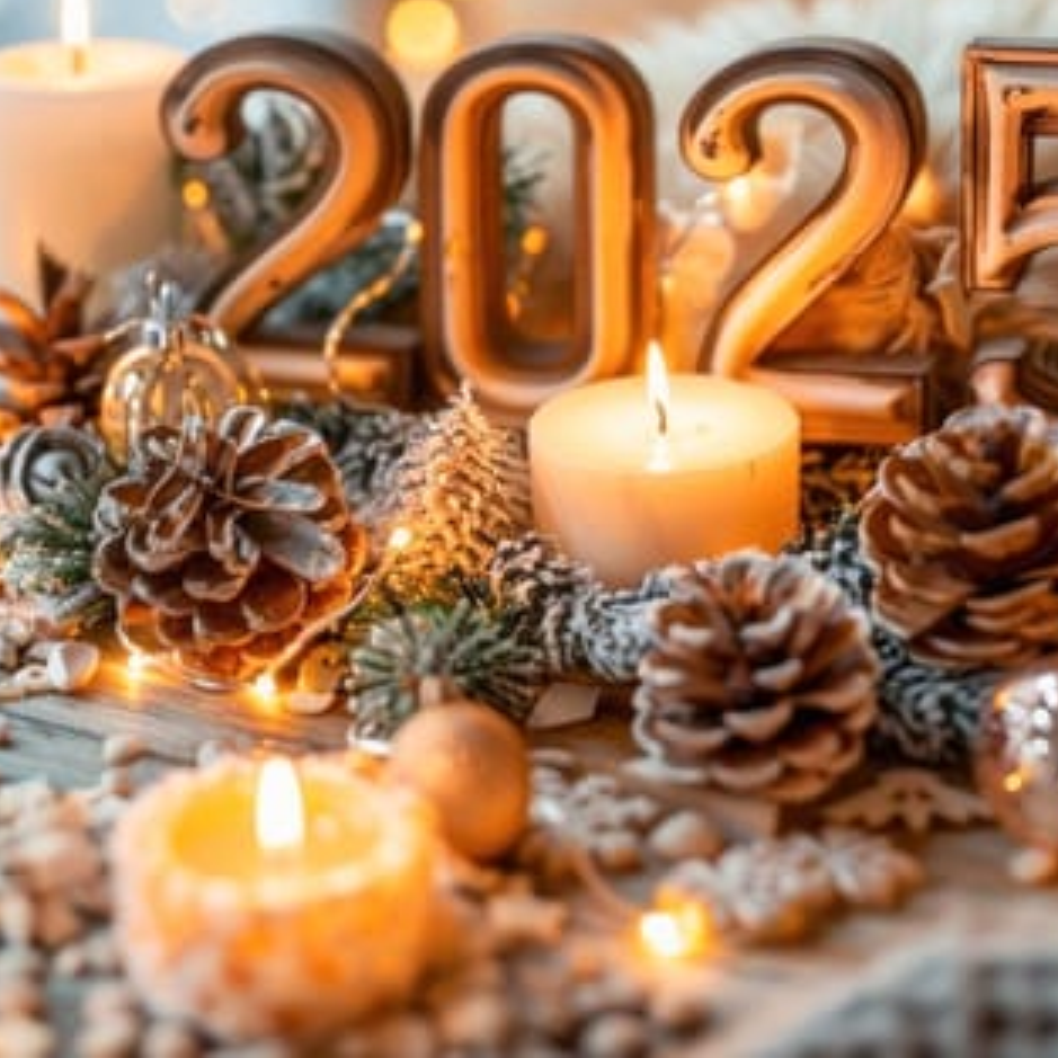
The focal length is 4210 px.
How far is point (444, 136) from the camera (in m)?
1.07
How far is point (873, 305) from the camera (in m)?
1.07
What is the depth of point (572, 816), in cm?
92.9
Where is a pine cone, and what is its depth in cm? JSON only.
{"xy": [1002, 542], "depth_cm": 94.2}
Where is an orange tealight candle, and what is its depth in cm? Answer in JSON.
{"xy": [275, 897], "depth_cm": 83.7}
